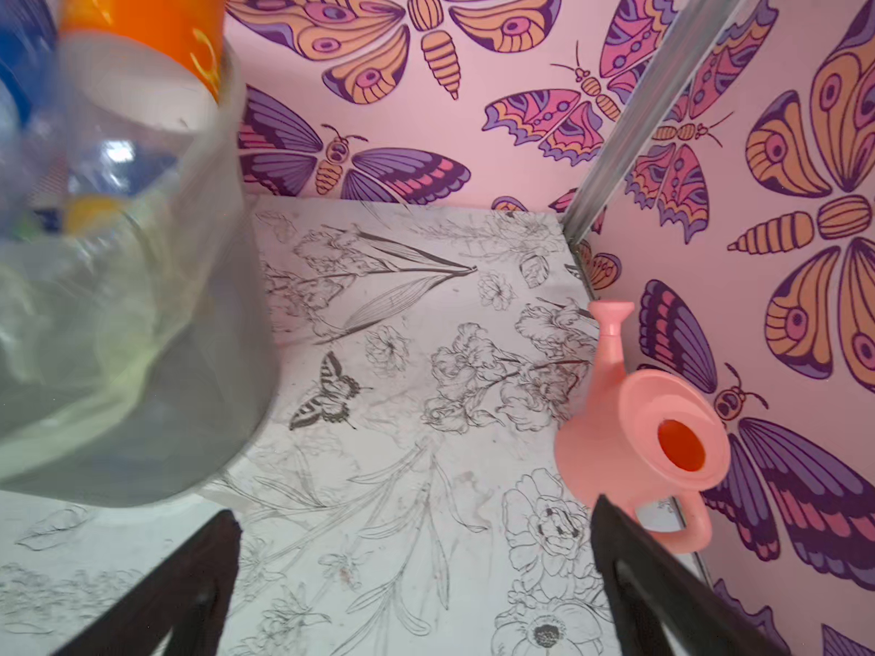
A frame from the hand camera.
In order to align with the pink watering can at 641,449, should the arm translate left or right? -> Relative to my fingers, the pink watering can at 641,449 is on my right.
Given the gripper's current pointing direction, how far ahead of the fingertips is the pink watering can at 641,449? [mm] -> The axial distance from the jaws to the pink watering can at 641,449 is 158 mm.
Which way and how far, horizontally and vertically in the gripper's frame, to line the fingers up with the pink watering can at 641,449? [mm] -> The sideways and vertical offset from the gripper's axis to the pink watering can at 641,449 is 177 mm right and 127 mm down.
